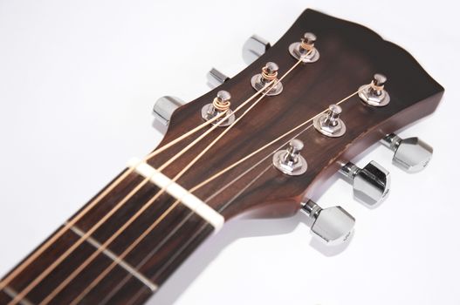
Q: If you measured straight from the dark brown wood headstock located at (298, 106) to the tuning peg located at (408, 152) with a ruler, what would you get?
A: 6.9 cm
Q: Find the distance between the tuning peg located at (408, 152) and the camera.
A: 51.9 cm
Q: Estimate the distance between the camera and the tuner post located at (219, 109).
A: 47.9 cm
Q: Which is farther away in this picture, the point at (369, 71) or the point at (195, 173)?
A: the point at (369, 71)
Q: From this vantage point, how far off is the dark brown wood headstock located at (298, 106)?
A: 49.9 cm
